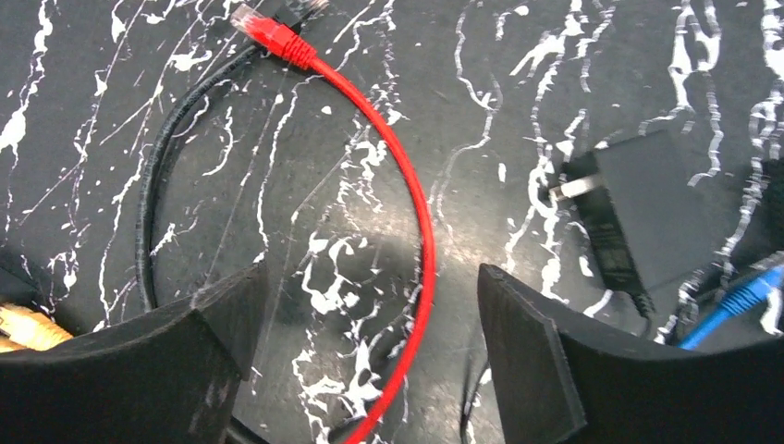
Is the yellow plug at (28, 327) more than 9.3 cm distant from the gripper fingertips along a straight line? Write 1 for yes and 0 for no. 1
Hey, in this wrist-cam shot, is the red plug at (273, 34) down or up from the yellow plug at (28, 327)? Up.
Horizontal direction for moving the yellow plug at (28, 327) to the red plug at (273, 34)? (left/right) Right.
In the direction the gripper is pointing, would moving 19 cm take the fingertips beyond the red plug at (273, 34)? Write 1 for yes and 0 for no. 1
